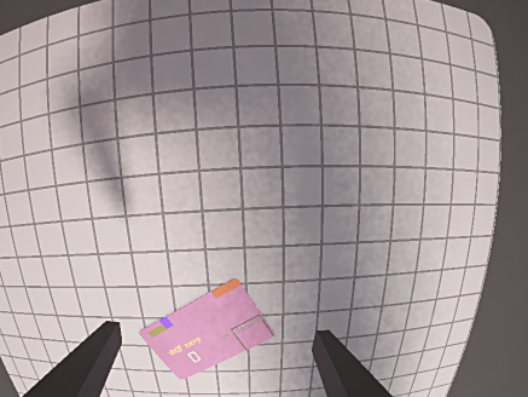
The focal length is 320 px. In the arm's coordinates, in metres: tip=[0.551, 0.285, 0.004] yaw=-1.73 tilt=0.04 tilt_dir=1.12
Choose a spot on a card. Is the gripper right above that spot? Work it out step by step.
Card: pixel (208, 331)
Spot straight below the gripper: (223, 280)
Offset right in the picture ≈ -0.009 m
Offset up in the picture ≈ -0.040 m
Picture right, in the arm's axes = (cos(yaw), sin(yaw)) = (cos(-1.73), sin(-1.73)) = (-0.159, -0.987)
Picture up, in the arm's axes = (-sin(yaw), cos(yaw)) = (0.987, -0.159)
Move = offset right * picture right + offset up * picture up = -0.009 * (-0.159, -0.987) + (-0.040) * (0.987, -0.159) = (-0.038, 0.015) m
Target = tip + move = (0.551, 0.285) + (-0.038, 0.015) = (0.513, 0.300) m
Length of the move = sqrt((-0.038)^2 + 0.015^2) = 0.041 m
Lined up (within 0.02 m)? 0.041 >= 0.02, so no
